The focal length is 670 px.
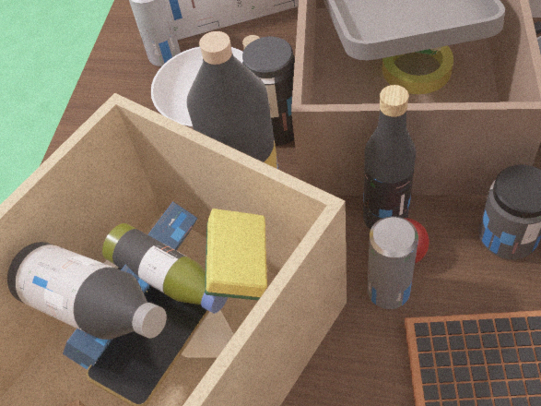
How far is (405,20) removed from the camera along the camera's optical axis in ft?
2.970

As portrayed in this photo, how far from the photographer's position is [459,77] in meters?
1.026

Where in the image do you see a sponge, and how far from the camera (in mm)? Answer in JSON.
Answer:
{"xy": [235, 255], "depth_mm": 679}

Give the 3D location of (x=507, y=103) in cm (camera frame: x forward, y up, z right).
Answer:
(76.8, 11.5, 27.4)

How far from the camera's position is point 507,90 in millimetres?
935

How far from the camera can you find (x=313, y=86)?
41.13 inches

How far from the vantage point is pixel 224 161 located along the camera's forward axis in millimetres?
708

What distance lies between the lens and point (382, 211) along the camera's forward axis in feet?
2.754

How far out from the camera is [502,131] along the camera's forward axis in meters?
0.795

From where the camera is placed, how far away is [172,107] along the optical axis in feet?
3.399

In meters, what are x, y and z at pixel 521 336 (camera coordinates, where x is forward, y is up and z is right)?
(0.766, -0.154, 0.290)

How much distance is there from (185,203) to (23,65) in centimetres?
155.4

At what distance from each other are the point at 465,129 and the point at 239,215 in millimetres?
298
